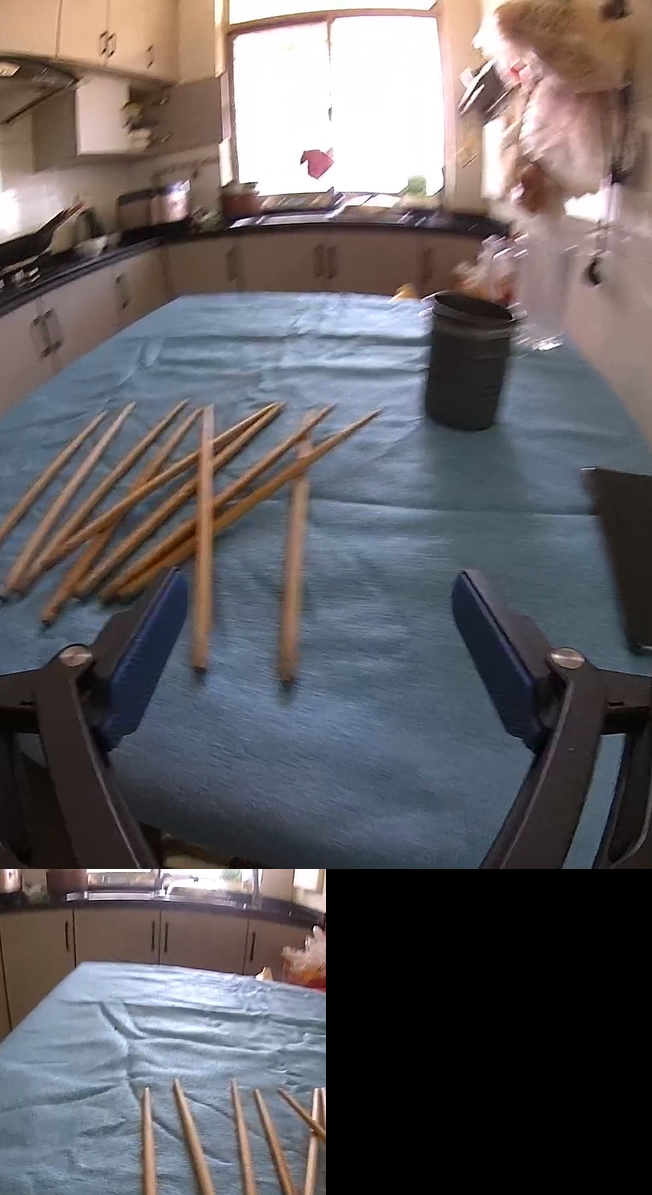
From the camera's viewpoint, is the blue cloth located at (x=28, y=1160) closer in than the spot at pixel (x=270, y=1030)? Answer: Yes
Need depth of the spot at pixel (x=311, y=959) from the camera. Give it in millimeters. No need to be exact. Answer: From the lens, the spot at pixel (x=311, y=959) is about 1338 mm away.
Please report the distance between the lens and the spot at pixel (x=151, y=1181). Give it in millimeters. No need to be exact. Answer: The spot at pixel (x=151, y=1181) lies at roughly 213 mm from the camera.
